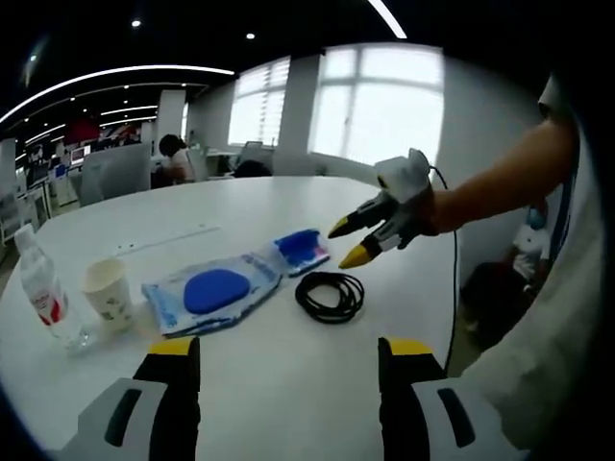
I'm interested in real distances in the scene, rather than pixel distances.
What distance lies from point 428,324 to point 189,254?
18.54 inches

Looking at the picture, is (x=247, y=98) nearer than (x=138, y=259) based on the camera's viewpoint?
No

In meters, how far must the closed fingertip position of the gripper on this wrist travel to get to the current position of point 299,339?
0.143

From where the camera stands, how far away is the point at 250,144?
252.3 centimetres

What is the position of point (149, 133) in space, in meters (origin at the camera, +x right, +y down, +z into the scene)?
(-4.347, -3.121, 4.011)

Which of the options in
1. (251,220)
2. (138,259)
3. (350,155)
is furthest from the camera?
(350,155)

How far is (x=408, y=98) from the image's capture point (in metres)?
1.616

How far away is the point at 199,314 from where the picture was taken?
0.241m

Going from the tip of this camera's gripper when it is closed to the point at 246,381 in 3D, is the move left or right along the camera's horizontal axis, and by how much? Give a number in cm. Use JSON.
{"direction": "left", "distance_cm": 5.7}

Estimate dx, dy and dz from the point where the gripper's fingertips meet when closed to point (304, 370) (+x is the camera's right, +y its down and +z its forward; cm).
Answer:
(0.6, 9.9, 8.0)

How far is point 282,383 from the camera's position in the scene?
18.5cm

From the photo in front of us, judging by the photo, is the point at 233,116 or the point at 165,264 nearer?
the point at 165,264

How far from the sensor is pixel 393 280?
1.276 feet

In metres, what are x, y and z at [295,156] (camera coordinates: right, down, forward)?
(-0.082, -1.291, 2.887)

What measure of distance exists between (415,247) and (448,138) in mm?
1779

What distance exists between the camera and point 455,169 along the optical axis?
58.74 inches

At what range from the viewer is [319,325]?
270mm

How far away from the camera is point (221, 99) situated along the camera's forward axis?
12.922 feet

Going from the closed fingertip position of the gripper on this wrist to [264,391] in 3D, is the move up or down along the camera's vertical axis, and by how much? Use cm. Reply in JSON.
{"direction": "down", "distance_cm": 11.0}

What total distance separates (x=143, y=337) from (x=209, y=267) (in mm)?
166

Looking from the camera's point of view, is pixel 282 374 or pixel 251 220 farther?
pixel 251 220

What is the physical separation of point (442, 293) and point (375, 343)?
241 mm

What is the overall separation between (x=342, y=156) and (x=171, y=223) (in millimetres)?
2401

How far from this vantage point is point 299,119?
8.786ft

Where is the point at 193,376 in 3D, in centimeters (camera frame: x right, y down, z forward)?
(-4.9, 6.1, 6.8)

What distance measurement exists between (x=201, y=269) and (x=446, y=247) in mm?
754

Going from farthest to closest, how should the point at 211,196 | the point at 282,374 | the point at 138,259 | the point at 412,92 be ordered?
the point at 412,92, the point at 211,196, the point at 138,259, the point at 282,374
